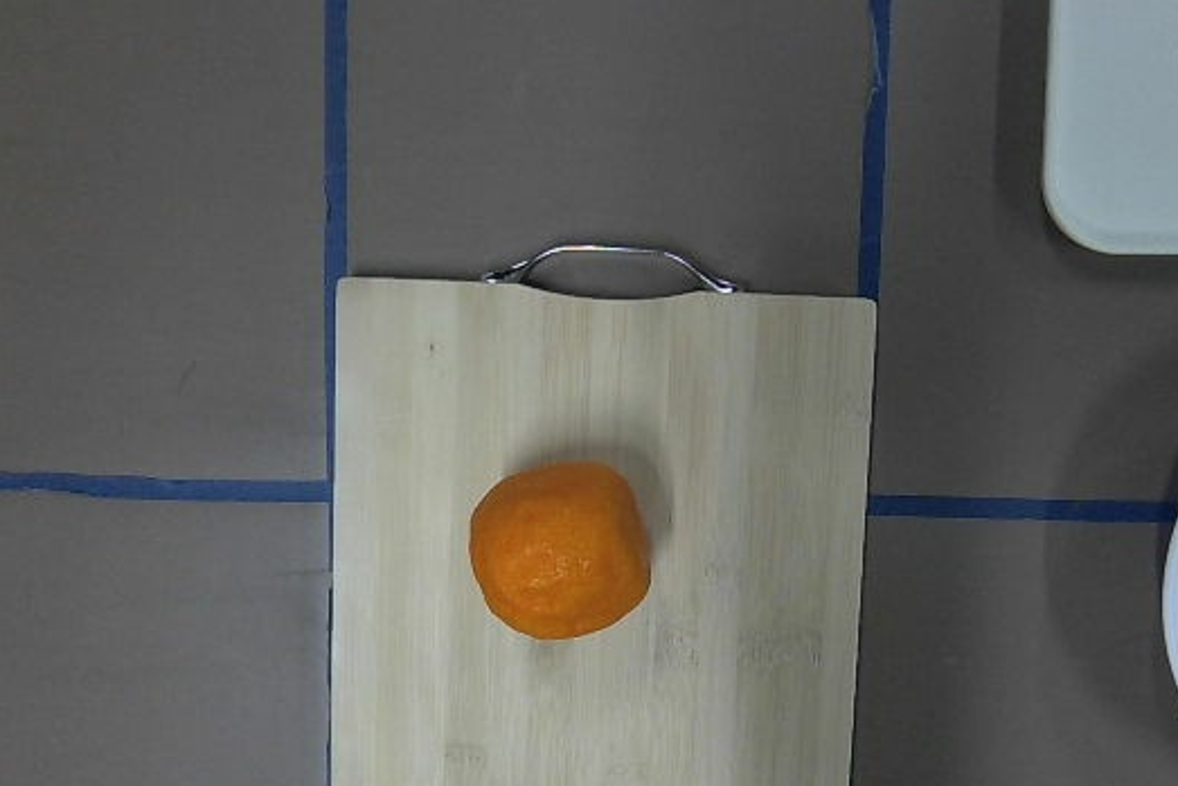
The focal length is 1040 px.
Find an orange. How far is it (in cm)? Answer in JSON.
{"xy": [557, 530], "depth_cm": 41.6}
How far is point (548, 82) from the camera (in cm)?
46.5
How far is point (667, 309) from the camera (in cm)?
46.9
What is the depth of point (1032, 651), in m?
0.49
